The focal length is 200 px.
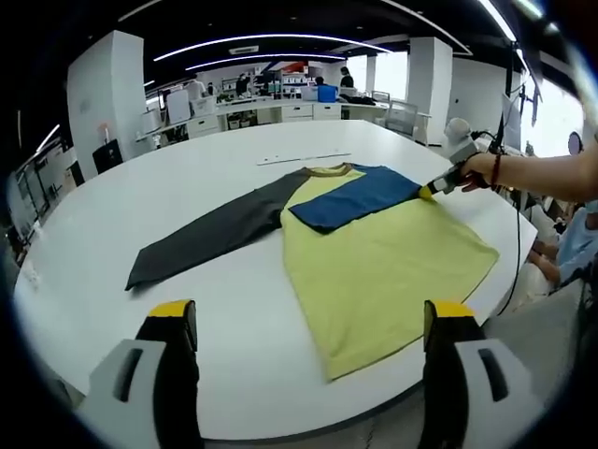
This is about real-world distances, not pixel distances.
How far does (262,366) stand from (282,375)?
0.075ft

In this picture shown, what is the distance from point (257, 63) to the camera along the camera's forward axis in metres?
5.07

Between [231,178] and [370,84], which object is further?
[370,84]

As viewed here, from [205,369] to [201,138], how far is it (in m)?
1.05

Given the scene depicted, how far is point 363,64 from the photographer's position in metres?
4.94

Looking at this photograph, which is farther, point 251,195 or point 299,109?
point 299,109

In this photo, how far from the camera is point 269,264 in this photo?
262mm

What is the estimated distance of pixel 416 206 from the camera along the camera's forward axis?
0.37 metres

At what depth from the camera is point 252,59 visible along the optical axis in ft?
16.16

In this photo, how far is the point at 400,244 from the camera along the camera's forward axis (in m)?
0.29

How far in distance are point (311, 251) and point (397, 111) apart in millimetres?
3021

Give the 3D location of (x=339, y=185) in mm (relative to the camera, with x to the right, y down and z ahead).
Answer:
(70, -75, 428)

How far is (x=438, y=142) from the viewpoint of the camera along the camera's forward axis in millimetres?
3669

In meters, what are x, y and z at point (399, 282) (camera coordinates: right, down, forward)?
(0.121, 0.083, 0.231)

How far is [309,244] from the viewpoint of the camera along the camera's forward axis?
0.946ft

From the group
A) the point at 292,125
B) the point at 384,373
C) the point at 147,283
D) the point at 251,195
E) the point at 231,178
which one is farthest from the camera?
the point at 292,125

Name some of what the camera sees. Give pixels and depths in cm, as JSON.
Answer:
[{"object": "white table", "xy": [187, 178], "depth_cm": 49.5}, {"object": "grey sleeve", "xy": [211, 233], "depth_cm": 30.6}]

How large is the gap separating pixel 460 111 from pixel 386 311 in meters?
5.46
